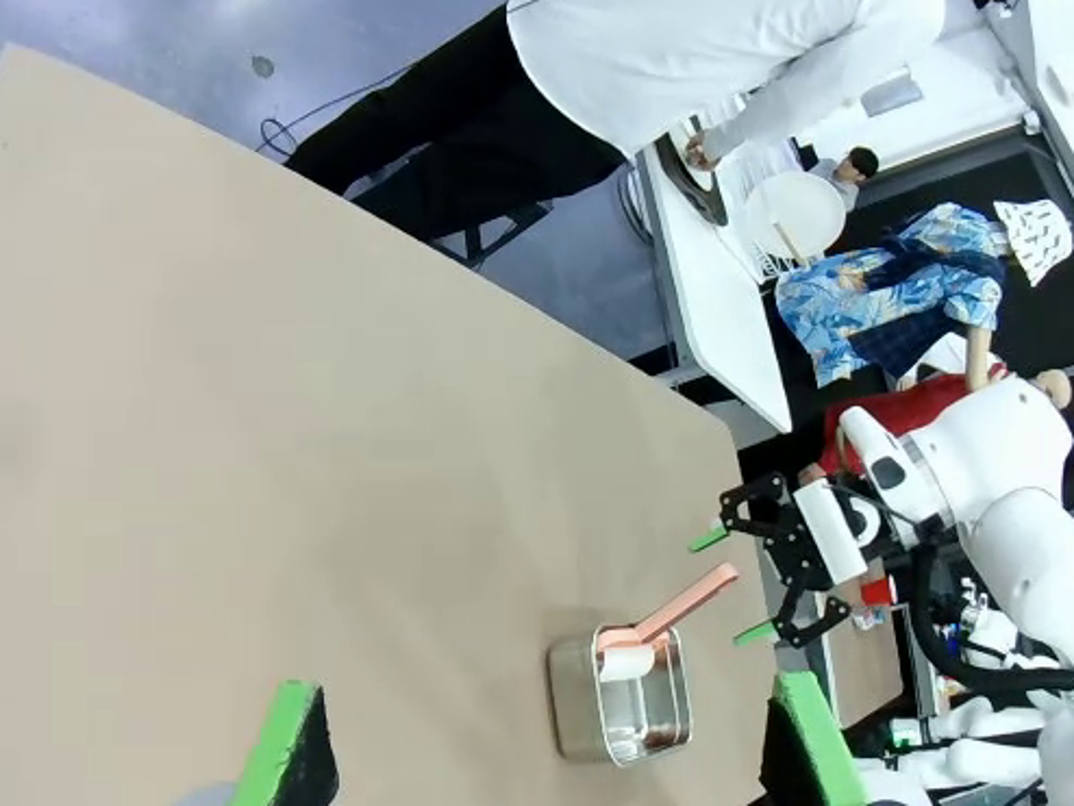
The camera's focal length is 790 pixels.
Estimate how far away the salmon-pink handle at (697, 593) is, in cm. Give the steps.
True size ≈ 10.7 cm
Edge pixels: (636, 638), (733, 568)
Apparent size = √((733 − 636)² + (638 − 568)²) = 120 px
Depth = focal length × true size / apparent size = 790 × 10.7 / 120 = 70.4 cm
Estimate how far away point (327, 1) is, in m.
2.031
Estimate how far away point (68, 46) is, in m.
1.242
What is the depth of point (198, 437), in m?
0.440
